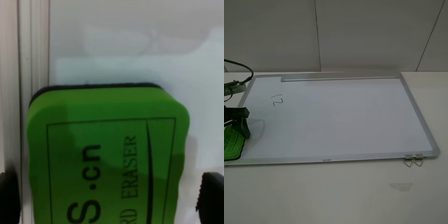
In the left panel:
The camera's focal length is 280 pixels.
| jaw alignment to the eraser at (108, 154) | left: 0.1 centimetres, up: 2.6 centimetres |
